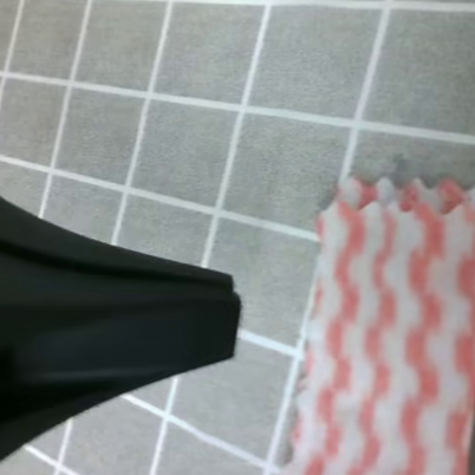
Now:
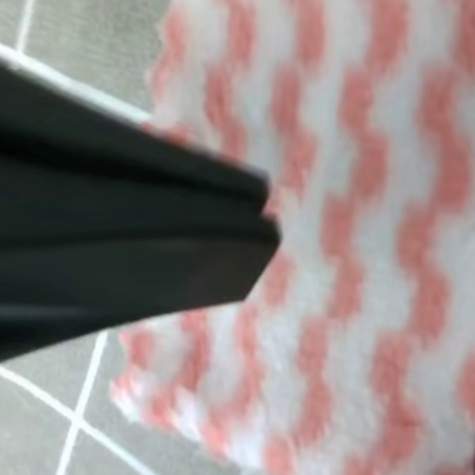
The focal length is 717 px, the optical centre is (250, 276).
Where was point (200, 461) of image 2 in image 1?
out of view
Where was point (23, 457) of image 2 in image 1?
out of view
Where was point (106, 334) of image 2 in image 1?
out of view
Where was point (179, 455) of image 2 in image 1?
out of view
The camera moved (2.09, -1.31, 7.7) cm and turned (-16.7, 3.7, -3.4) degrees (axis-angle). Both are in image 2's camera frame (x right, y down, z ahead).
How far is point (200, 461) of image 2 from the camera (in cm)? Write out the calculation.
Same point in image 1: out of view, so can't triangulate
Depth by eye ≈ 16.4 cm
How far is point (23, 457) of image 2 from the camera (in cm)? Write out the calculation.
Same point in image 1: out of view, so can't triangulate
Depth by eye ≈ 19.6 cm
